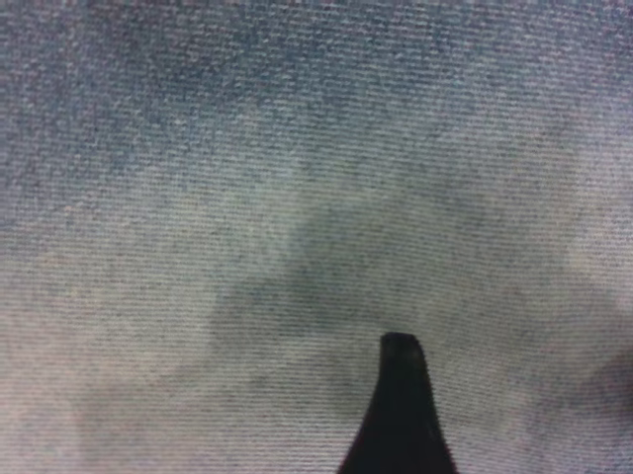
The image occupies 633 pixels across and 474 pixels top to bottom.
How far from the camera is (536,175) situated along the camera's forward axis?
126mm

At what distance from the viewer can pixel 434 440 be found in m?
0.089

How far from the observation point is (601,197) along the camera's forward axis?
12.9cm

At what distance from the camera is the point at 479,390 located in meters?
0.138

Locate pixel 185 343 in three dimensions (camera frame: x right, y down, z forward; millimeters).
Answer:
(-28, 20, 125)

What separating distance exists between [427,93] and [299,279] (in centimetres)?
4.5

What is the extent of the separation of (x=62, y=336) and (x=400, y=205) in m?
0.073

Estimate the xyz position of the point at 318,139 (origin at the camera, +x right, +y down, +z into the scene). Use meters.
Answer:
(-0.001, -0.021, 0.119)

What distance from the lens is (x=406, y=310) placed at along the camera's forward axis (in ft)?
0.426

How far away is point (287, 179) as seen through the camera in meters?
0.120

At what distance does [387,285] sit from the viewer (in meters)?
0.128

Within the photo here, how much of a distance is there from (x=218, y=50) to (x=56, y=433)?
0.277ft

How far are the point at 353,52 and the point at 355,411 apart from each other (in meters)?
0.076

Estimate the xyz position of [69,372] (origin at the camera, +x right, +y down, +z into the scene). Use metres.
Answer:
(-0.051, 0.026, 0.124)

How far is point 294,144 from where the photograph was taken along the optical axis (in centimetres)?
11.8

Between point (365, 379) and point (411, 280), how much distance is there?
24 mm

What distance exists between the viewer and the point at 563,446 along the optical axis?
0.144 meters

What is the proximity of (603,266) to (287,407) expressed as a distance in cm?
7.6
